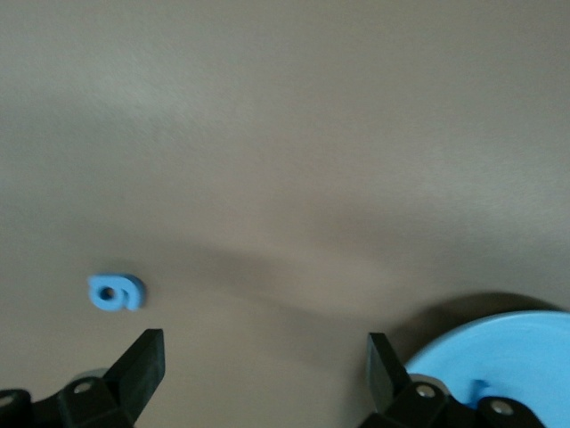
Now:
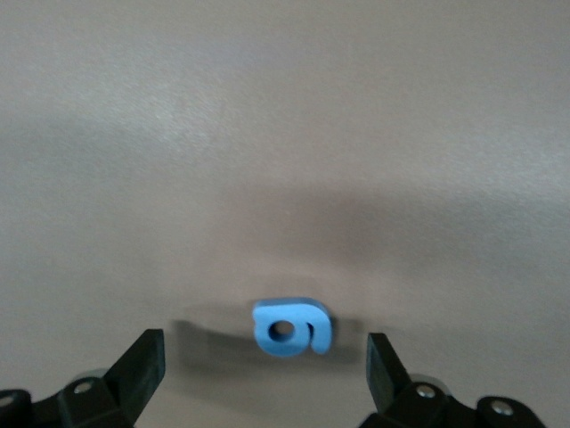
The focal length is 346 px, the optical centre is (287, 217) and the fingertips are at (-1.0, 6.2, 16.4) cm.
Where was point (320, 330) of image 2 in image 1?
[131, 295]
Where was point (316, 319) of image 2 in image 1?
[128, 287]
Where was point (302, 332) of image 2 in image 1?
[120, 295]
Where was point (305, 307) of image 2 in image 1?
[122, 279]
